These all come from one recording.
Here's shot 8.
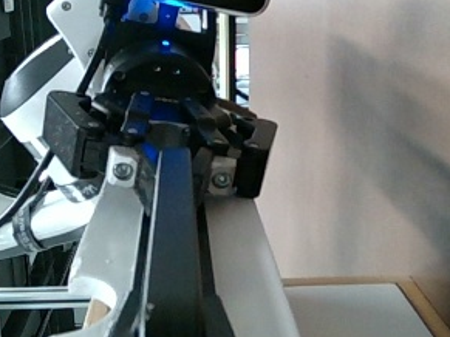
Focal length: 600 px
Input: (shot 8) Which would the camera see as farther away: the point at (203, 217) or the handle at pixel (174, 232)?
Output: That would be the point at (203, 217).
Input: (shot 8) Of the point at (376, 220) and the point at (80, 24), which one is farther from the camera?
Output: The more distant is the point at (376, 220).
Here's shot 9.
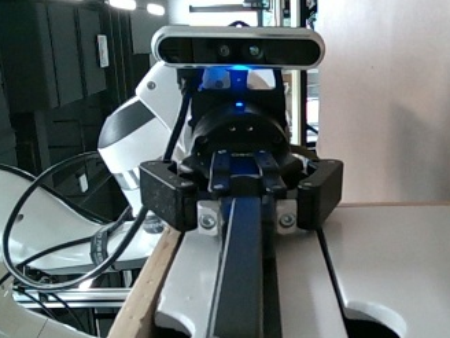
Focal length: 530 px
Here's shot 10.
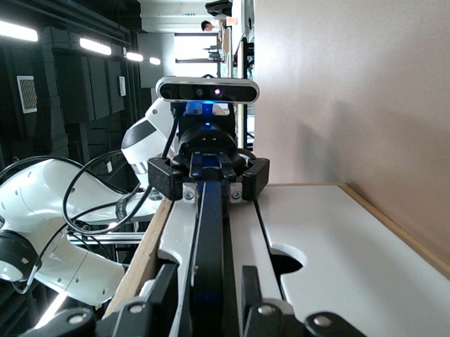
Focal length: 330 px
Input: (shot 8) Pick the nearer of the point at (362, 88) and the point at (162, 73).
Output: Looks like the point at (162, 73).
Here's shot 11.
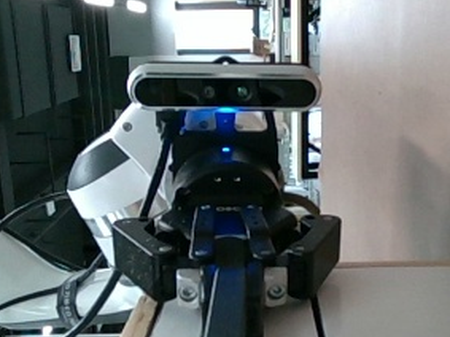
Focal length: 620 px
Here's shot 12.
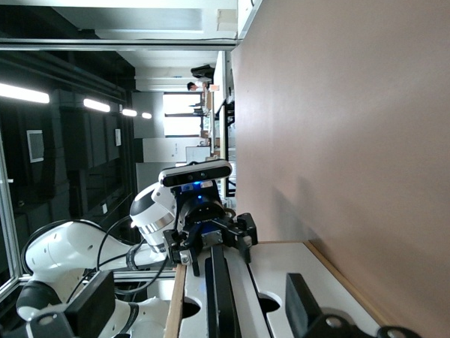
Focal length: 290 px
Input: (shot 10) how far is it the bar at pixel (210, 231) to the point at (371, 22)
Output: Best guess: 26.6 cm.
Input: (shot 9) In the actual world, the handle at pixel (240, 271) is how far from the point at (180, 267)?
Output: 9.2 cm
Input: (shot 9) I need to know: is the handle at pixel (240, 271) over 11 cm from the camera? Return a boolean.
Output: true
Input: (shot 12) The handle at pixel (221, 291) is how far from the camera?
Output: 25.3 cm or so.
